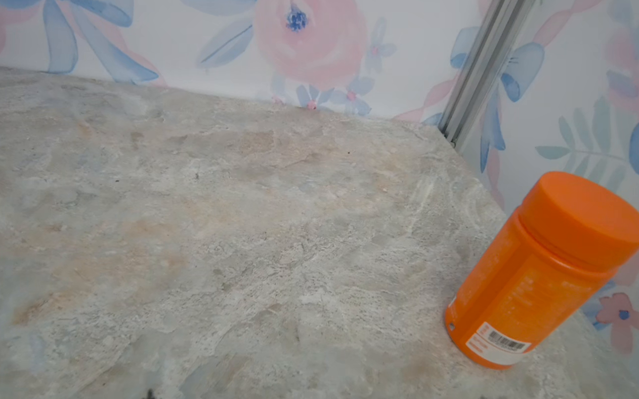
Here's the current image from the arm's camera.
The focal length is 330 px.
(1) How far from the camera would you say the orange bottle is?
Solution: I'd estimate 6.3 in.
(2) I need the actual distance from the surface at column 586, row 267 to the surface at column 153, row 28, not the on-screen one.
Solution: Roughly 18.0 in.
